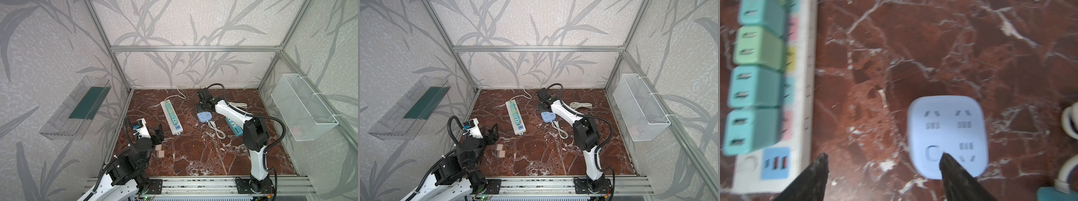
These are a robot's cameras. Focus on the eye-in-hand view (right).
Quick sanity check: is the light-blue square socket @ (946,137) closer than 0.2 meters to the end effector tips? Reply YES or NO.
YES
